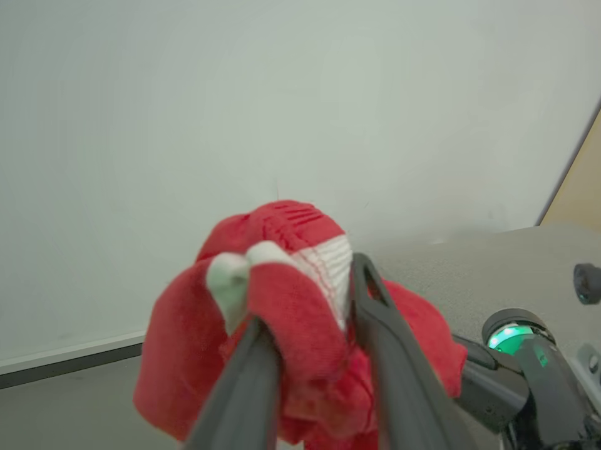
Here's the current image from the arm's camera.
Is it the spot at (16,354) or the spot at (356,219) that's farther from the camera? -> The spot at (356,219)
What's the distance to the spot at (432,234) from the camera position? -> 108.0 centimeters
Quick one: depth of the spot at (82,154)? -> 50.0 centimeters
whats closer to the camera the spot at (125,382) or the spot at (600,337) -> The spot at (600,337)
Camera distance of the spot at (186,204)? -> 61.8 centimeters
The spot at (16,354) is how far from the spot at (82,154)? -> 42.2 centimeters
